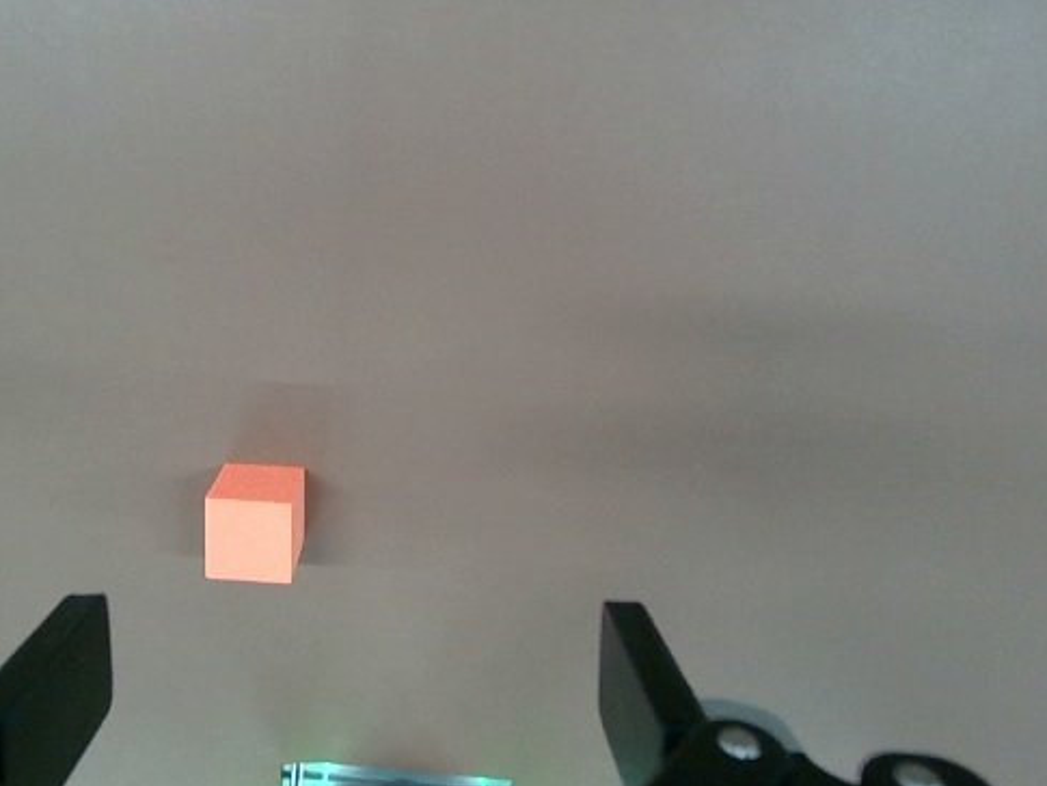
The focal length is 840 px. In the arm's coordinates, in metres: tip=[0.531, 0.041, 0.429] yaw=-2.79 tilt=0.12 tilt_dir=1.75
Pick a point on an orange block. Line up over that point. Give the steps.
Orange block: pixel (255, 502)
Spot straight below the gripper: (408, 252)
Error right in the image ≈ -0.106 m
Error up in the image ≈ -0.165 m
Image right, in the arm's axes = (cos(yaw), sin(yaw)) = (cos(-2.79), sin(-2.79)) = (-0.939, -0.344)
Image up, in the arm's axes = (-sin(yaw), cos(yaw)) = (0.344, -0.939)
Move = error right × image right + error up × image up = -0.106 × (-0.939, -0.344) + (-0.165) × (0.344, -0.939) = (0.043, 0.191) m
Target = tip + move = (0.531, 0.041) + (0.043, 0.191) = (0.574, 0.232) m
Length of the move = √(0.043² + 0.191²) = 0.196 m
Lined up before moving (within 0.02 m)? 0.196 ≥ 0.02, so no
